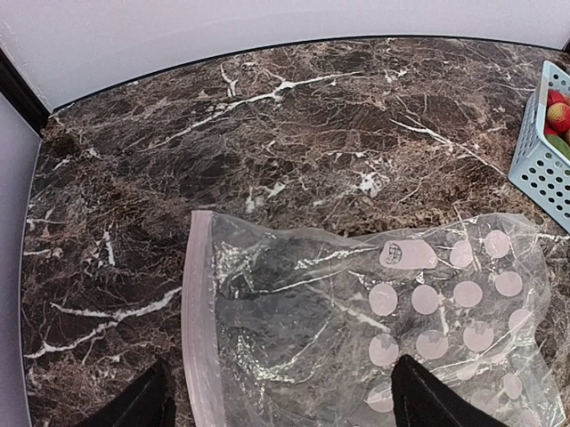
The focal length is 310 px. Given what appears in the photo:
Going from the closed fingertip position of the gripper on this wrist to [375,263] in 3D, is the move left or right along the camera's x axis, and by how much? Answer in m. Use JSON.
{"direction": "right", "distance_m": 0.079}

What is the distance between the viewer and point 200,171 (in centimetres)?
30.4

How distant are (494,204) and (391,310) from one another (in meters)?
0.181

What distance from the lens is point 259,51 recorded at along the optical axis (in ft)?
1.269

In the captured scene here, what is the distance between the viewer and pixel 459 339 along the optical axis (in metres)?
0.201

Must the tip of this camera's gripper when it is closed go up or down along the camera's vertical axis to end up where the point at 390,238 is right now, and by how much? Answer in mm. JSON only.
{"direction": "up", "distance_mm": 34}

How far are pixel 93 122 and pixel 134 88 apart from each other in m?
0.073

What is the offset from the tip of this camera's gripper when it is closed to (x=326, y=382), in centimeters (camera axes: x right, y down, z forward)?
(3.7, 8.0, 12.5)

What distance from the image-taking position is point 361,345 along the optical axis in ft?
0.751

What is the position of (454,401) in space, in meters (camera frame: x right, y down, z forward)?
(0.045, 0.047, 0.058)

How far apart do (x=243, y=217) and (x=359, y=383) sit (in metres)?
0.178

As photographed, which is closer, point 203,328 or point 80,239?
point 203,328

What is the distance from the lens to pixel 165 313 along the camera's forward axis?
245 millimetres

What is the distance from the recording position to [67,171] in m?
0.315

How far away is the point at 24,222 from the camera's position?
33.2cm

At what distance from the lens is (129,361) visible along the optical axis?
226 mm

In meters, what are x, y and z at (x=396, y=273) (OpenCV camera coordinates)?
(0.098, 0.048, 0.235)

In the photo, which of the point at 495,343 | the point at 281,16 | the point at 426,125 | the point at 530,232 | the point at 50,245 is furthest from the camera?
the point at 281,16

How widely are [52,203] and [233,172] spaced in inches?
8.98

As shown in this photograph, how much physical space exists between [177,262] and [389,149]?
9.54 inches

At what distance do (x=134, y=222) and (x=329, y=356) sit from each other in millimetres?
221

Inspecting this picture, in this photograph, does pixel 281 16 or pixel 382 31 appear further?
pixel 382 31

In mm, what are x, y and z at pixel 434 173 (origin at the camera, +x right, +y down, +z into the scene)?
(166, -43, 294)

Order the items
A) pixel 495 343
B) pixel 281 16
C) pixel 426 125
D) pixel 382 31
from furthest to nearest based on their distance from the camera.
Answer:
pixel 382 31 > pixel 281 16 > pixel 426 125 > pixel 495 343

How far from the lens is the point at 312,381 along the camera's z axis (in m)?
0.218

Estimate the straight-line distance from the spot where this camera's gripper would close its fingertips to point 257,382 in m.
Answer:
0.152

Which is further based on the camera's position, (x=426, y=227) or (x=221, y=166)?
(x=221, y=166)
